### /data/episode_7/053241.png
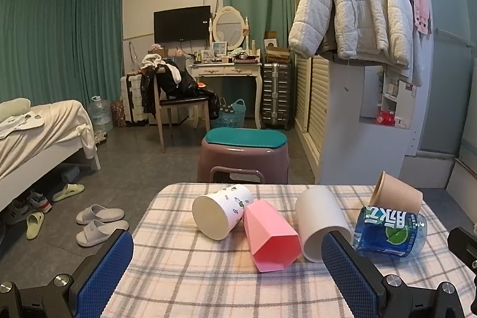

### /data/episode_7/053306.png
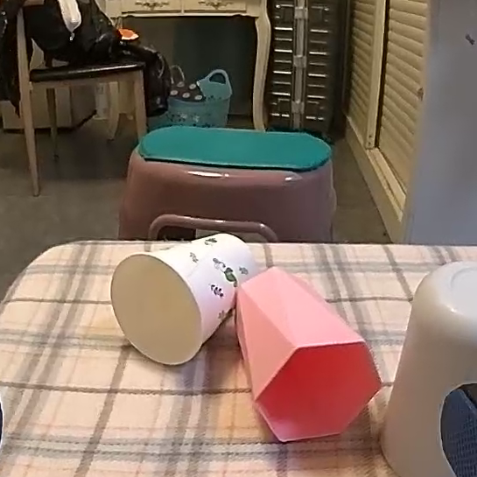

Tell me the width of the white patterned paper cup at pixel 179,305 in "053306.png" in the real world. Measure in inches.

Measured across, the white patterned paper cup at pixel 179,305 in "053306.png" comes to 2.5 inches.

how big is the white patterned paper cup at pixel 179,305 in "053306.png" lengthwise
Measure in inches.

Measured along its longest side, the white patterned paper cup at pixel 179,305 in "053306.png" is about 3.7 inches.

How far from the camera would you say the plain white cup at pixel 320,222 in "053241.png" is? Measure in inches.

The depth of the plain white cup at pixel 320,222 in "053241.png" is 10.5 inches.

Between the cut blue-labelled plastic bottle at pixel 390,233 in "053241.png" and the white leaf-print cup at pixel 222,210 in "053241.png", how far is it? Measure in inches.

The direct distance between the white leaf-print cup at pixel 222,210 in "053241.png" and the cut blue-labelled plastic bottle at pixel 390,233 in "053241.png" works out to 9.6 inches.

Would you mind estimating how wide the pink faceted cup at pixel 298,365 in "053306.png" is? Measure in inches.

The width of the pink faceted cup at pixel 298,365 in "053306.png" is 2.4 inches.

